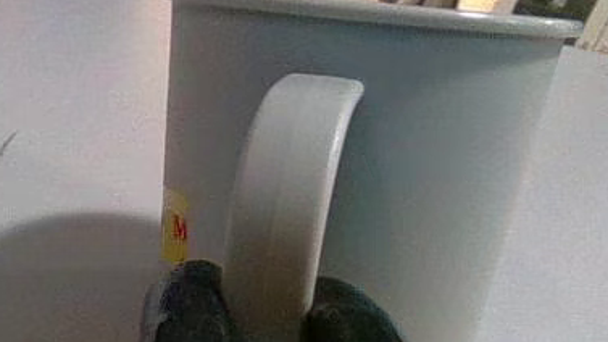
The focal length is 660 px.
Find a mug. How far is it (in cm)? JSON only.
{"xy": [355, 92], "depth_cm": 9.6}
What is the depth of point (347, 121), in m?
0.090
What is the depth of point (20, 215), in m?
0.187
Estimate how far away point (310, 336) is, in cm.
8.3
